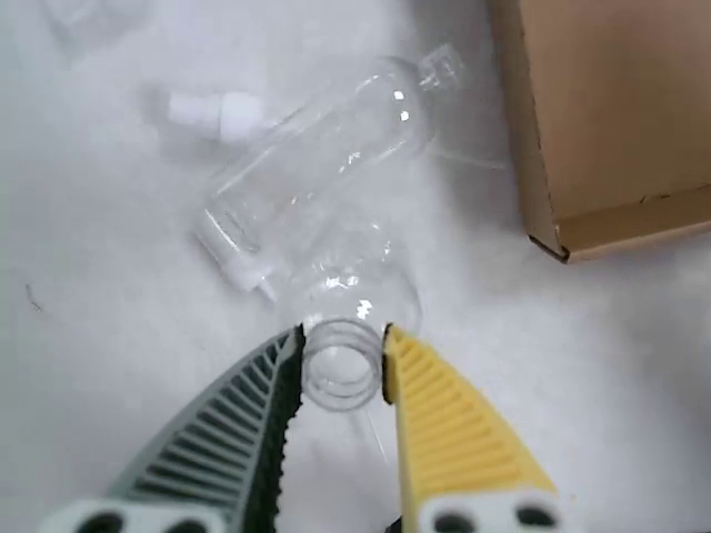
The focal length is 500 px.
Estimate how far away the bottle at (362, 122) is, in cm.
21.4
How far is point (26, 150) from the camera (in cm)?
21.9
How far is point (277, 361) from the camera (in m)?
0.12
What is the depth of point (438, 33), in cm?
20.1
